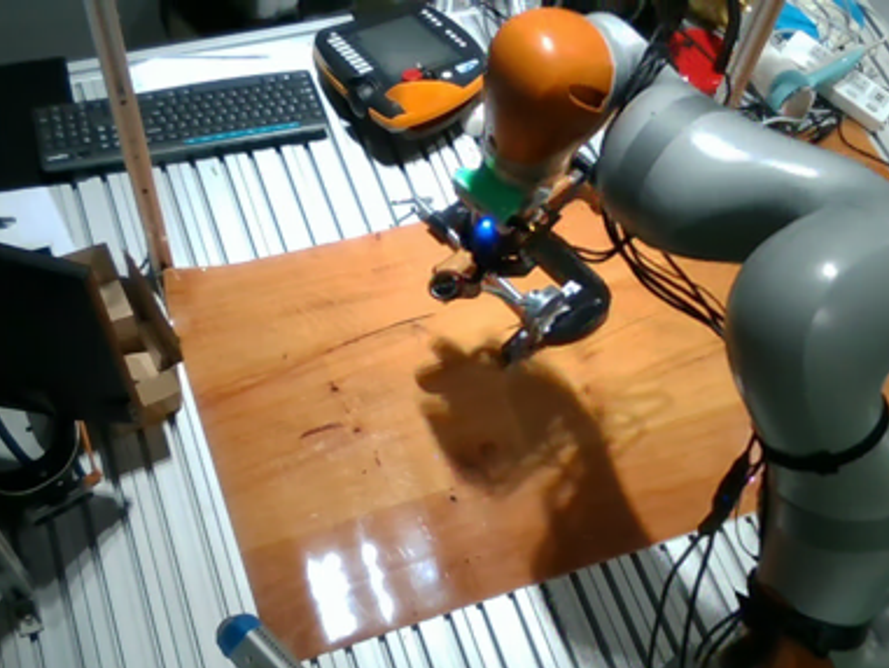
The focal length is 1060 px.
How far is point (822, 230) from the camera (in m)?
0.796
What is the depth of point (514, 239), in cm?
126.7
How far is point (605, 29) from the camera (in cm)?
104.6
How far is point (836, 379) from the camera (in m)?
0.780
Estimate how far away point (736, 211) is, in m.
0.881
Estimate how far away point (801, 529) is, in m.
0.905
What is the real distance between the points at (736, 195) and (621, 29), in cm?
27.7
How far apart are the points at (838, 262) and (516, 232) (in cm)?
53.9
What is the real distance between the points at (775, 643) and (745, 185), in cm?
40.1
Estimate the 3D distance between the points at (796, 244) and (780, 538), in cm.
27.7
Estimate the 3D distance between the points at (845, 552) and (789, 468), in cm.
8.9
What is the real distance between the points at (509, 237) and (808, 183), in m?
0.456
